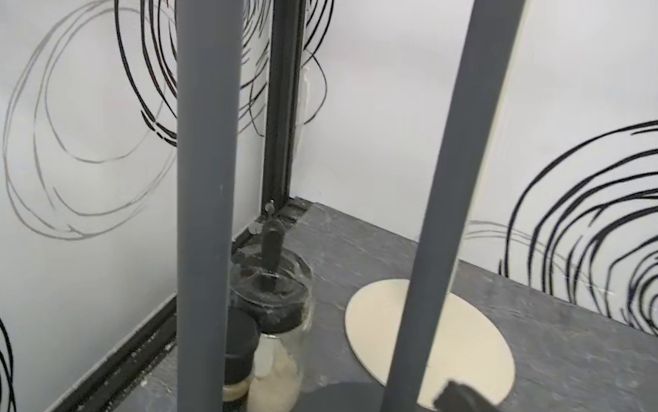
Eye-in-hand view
Input: Distance from camera: which is greater, the point at (103, 384) or the point at (182, 379)?
Output: The point at (103, 384).
Input: Guess how far the point at (2, 93) is from the lens. Round it.
Output: 10 in.
Input: Depth-wise, which is further back, the point at (341, 302) or the point at (414, 299)?
Output: The point at (341, 302).
Input: In this photo, does the point at (649, 147) lie less than 10 in from the point the shot was taken from? Write 1 for yes and 0 for no.
Output: 0
